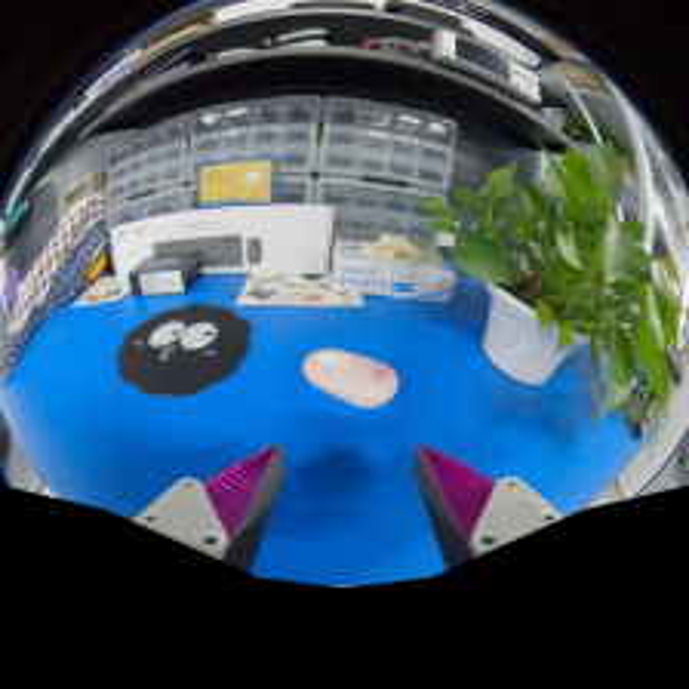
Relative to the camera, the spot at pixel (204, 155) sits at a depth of 40.2 centimeters.
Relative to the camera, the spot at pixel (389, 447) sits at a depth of 22.9 centimeters.
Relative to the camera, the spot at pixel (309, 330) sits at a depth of 37.0 centimeters.
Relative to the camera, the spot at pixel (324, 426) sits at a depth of 24.3 centimeters.
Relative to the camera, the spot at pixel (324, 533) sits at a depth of 15.9 centimeters.
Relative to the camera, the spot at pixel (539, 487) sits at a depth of 18.4 centimeters.
